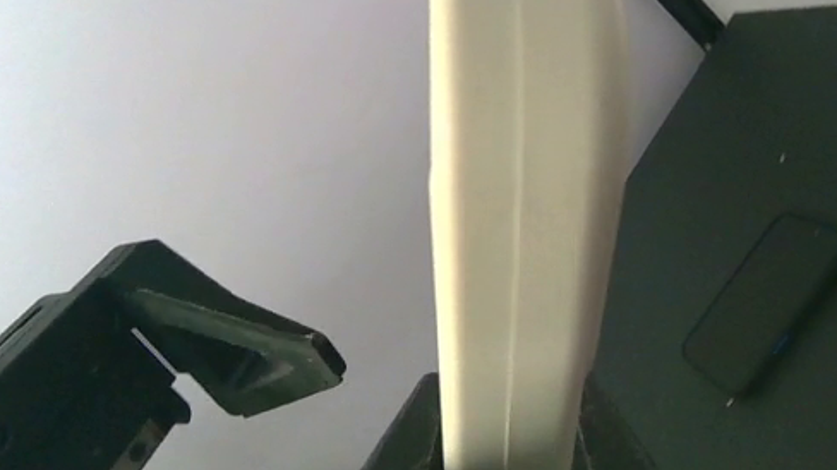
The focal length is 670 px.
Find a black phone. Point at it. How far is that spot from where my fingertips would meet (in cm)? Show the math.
Where the fingertips would meet: pixel (504, 403), depth ≈ 9.6 cm
Black phone: pixel (798, 254), depth ≈ 52.2 cm
Forward = object depth - fingertip depth = 52.2 - 9.6 = 42.6 cm
Right of the fingertips ≈ 24.2 cm
Down from the fingertips ≈ 3.3 cm
Straight-line distance = sqrt(forward^2 + right^2 + down^2) = sqrt(42.6^2 + 24.2^2 + 3.3^2) = 49.1 cm
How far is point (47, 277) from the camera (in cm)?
60.5
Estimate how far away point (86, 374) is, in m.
0.193
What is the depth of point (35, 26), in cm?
56.9
